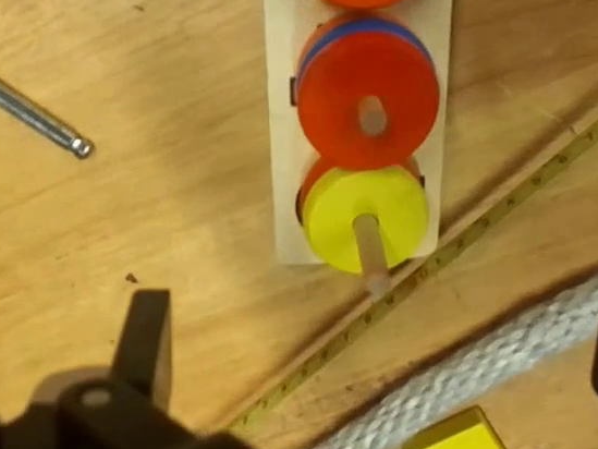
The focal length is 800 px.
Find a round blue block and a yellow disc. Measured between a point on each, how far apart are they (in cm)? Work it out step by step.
Round blue block: at (368, 25), depth ≈ 20.9 cm
Yellow disc: at (343, 225), depth ≈ 23.1 cm
Difference across the image ≈ 5.3 cm
Depth difference = 23.1 − 20.9 = 2.2 cm
Total distance = √(difference across the image² + depth difference²) = √(5.3² + 2.2²) = 5.7 cm
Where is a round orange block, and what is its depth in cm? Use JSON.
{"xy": [368, 102], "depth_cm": 20.4}
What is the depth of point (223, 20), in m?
0.249
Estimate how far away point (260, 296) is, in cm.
28.7
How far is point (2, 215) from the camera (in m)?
0.280
